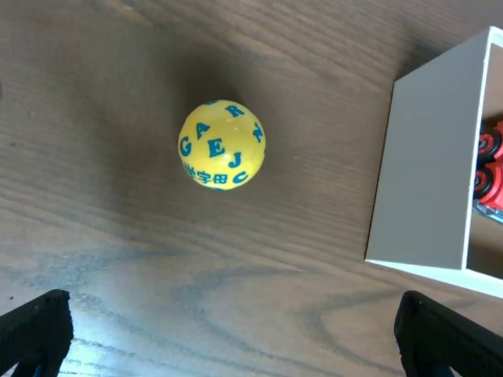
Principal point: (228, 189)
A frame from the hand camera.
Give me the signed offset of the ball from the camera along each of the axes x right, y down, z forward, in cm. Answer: (-0.4, -3.4, 22.7)
